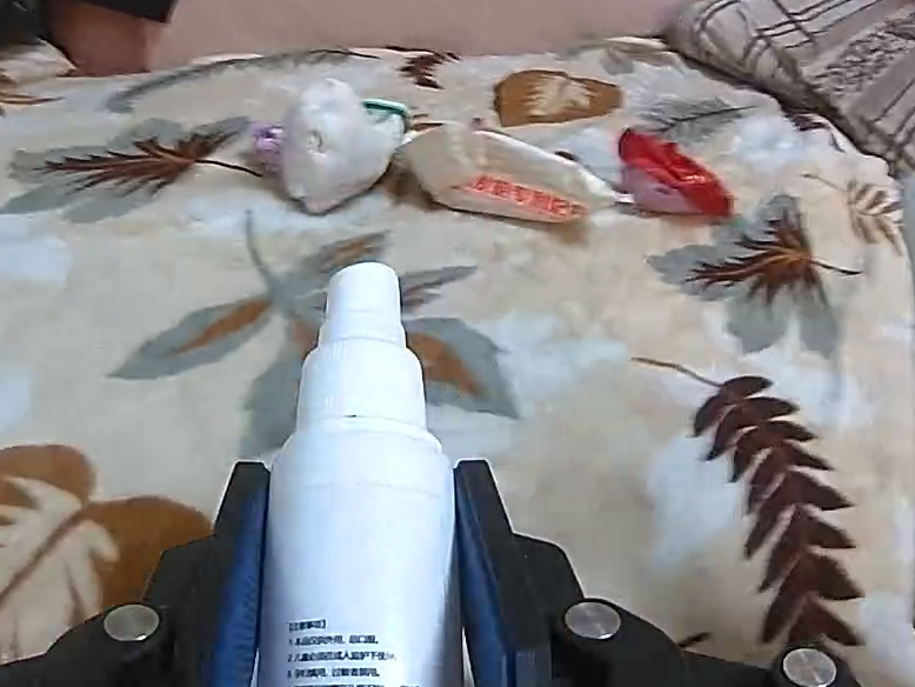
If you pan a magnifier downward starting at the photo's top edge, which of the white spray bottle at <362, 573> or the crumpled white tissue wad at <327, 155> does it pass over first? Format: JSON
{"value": "the crumpled white tissue wad"}

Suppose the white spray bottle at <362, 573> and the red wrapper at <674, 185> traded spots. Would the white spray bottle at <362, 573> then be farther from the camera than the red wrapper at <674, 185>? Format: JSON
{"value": "yes"}

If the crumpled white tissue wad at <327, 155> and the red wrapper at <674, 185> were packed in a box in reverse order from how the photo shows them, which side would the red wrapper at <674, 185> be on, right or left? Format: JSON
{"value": "left"}

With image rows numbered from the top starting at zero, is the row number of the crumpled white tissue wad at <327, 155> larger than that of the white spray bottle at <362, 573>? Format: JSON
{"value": "no"}

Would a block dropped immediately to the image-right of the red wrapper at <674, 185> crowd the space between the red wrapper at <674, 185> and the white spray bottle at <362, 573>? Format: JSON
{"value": "no"}

